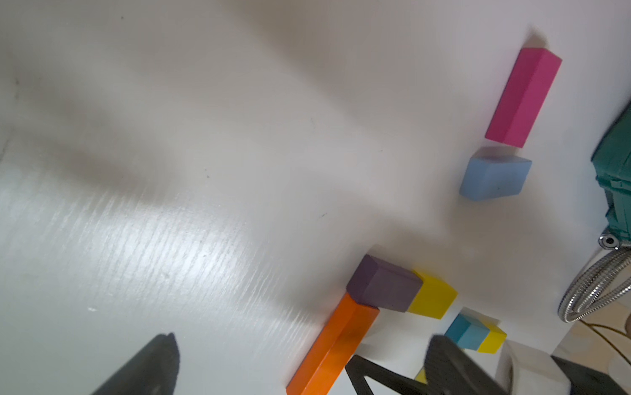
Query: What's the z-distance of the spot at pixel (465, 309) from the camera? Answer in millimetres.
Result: roughly 323 mm
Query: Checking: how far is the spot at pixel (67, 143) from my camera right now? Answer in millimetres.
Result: roughly 99 mm
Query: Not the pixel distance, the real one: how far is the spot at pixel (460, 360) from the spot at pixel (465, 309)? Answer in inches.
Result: roughly 11.0 in
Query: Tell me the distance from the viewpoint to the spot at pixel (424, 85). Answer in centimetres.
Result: roughly 16.9 cm
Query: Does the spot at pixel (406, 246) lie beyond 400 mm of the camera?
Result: no
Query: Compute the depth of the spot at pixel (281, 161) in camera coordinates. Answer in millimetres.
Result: roughly 143 mm
